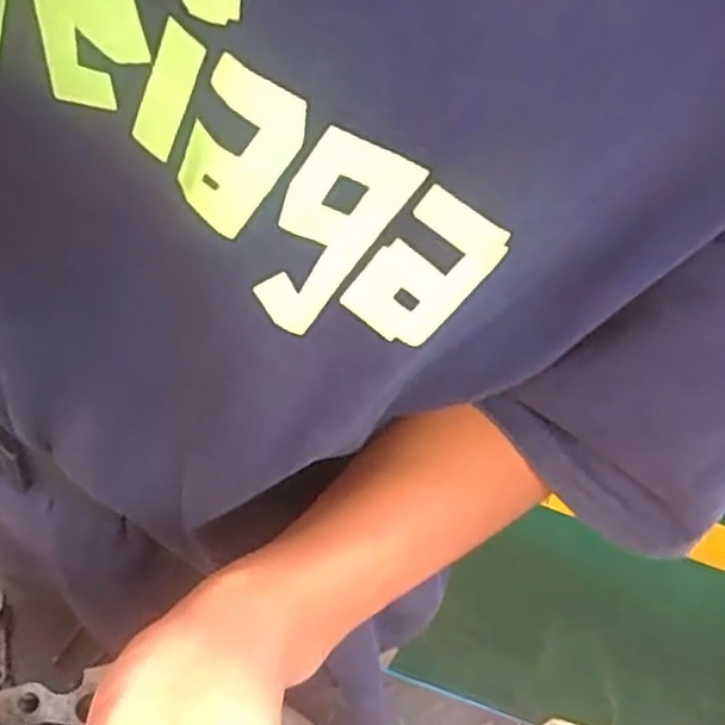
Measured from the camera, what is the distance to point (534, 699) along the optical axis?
3.937 ft

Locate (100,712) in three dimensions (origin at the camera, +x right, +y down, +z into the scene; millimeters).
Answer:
(-76, 101, 204)

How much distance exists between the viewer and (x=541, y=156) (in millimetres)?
221

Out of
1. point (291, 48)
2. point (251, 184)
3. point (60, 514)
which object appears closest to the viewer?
point (291, 48)

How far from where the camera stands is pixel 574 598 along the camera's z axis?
4.361 feet

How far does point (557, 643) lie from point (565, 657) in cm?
2.7

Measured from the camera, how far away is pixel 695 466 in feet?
0.957

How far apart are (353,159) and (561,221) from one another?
0.066 meters

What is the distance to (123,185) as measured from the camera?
0.780ft

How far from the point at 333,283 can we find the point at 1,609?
50.9 centimetres

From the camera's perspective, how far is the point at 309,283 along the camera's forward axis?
0.783 ft

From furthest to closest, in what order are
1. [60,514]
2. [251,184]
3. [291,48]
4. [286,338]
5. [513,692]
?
[513,692]
[60,514]
[286,338]
[251,184]
[291,48]

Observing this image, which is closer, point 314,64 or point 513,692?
point 314,64

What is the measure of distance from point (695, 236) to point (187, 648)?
0.640 feet

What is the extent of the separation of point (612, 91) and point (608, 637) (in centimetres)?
127.2

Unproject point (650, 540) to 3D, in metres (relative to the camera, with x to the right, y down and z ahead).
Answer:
(0.121, 0.077, 0.327)

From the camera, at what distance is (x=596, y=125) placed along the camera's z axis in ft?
0.705

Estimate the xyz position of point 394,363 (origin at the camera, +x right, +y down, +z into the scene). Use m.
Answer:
(0.010, 0.001, 0.257)

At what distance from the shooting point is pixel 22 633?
584 mm

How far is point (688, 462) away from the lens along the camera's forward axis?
291 mm

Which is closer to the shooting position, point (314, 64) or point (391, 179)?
point (314, 64)

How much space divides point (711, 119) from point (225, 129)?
0.406ft

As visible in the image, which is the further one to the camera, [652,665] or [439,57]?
[652,665]
